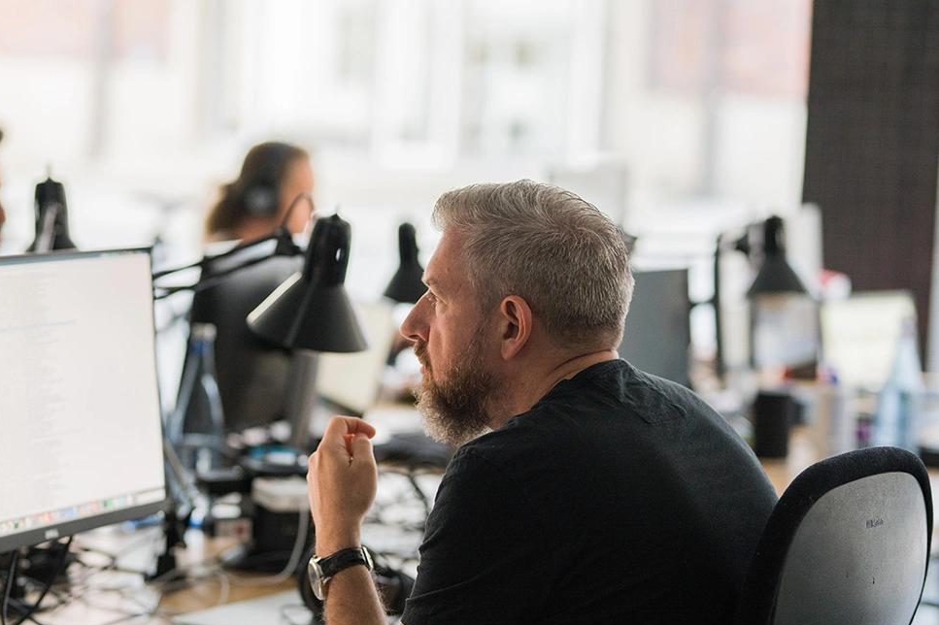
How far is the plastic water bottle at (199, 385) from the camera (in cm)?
296.5
